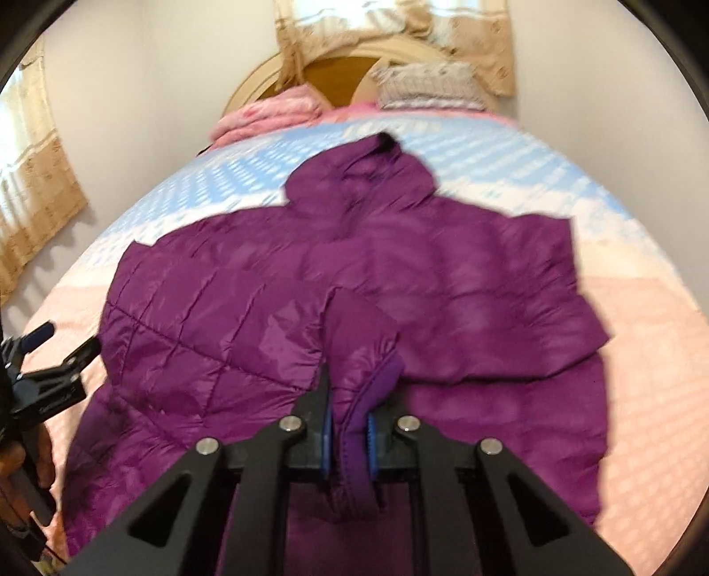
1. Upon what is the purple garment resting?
The purple garment is lying on the bed.
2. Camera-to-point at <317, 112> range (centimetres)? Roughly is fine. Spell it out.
One hundred twelve centimetres
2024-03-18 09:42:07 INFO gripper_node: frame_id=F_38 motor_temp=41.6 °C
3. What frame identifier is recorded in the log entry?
The recorded frame identifier is F_38.
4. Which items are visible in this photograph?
The photograph shows a bed with a headboard, a puffer jacket, a pillow, folded pink bedding, patterned curtains, and black grippers, one of which is held by a hand.
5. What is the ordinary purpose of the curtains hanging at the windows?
Blocking light and providing privacy.
